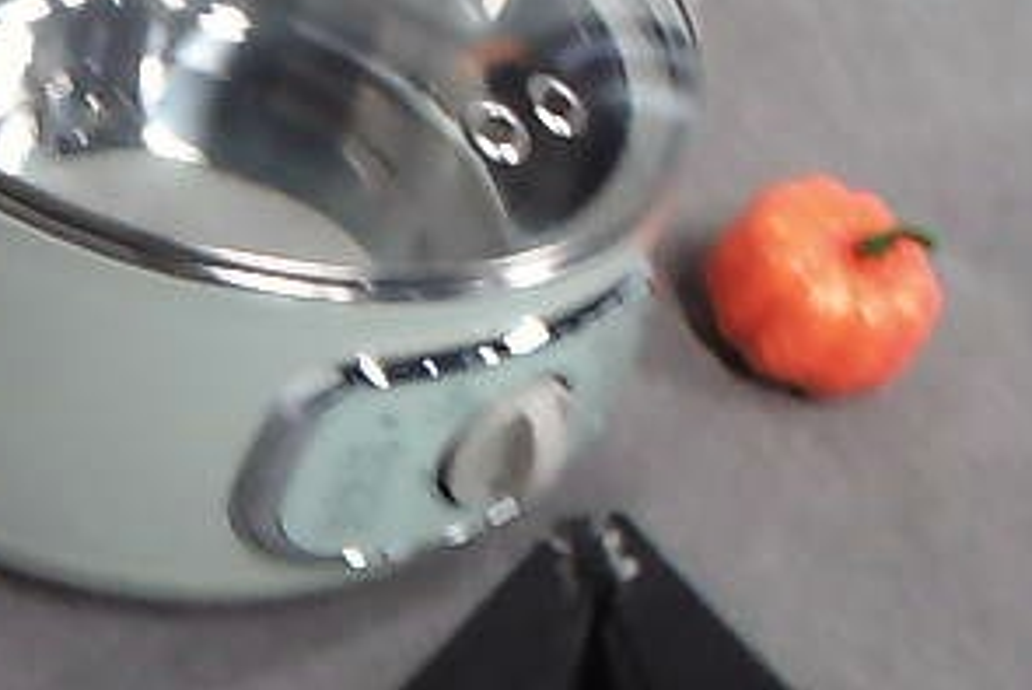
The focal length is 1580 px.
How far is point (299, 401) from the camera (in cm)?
34.6
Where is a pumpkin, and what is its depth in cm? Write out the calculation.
Location: (830, 292)
Edges: (731, 217), (909, 365)
Size in the image = sqrt((909 - 731)^2 + (365 - 217)^2) = 231 px
True size ≈ 8.2 cm
Distance = focal length * true size / size in the image = 1580 * 8.2 / 231 = 56.1 cm
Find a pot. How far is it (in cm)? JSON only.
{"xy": [82, 355], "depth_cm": 33.7}
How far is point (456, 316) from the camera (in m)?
0.351
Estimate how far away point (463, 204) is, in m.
0.499
